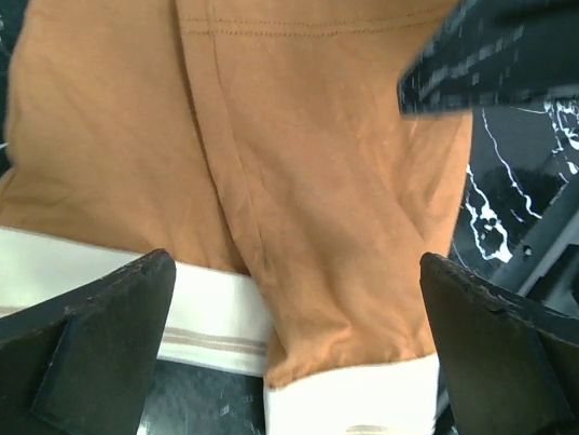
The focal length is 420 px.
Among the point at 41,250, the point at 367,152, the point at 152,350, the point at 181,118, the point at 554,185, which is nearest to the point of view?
the point at 152,350

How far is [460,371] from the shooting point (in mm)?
112

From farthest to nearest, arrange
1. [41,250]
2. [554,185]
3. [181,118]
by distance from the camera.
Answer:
[554,185], [181,118], [41,250]

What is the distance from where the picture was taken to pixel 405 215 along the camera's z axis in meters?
0.198

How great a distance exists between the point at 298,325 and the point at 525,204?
17.1cm

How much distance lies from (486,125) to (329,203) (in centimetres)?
12.3

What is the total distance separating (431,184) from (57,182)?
0.161 meters

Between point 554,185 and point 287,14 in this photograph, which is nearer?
point 287,14

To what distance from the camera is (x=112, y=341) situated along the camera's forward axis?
103 millimetres

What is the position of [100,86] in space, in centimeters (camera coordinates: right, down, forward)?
(-7.3, -5.1, 16.4)

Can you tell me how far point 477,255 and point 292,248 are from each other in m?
0.123

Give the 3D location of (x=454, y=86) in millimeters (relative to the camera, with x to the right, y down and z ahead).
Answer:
(48, -38, 119)

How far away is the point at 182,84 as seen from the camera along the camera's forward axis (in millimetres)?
175

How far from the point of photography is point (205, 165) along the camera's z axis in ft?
0.593

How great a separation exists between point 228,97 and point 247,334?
0.339ft

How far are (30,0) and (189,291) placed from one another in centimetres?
12.5

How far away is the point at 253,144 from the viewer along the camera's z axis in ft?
0.588

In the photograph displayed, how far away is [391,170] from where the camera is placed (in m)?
0.201

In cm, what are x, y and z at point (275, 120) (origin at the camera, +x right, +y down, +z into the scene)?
(-0.6, -4.2, 18.2)

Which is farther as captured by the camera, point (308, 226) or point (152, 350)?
point (308, 226)

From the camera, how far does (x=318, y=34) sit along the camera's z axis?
19.4 cm

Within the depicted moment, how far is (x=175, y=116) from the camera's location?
0.574ft

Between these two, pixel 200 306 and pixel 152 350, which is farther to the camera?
pixel 200 306
